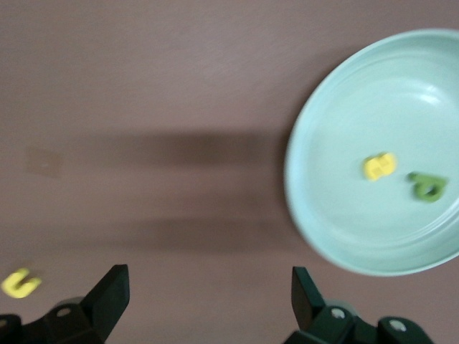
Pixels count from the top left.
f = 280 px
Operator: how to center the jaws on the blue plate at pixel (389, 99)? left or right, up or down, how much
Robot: right 14.2cm / up 11.2cm
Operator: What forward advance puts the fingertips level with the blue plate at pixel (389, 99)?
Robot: 7.5cm
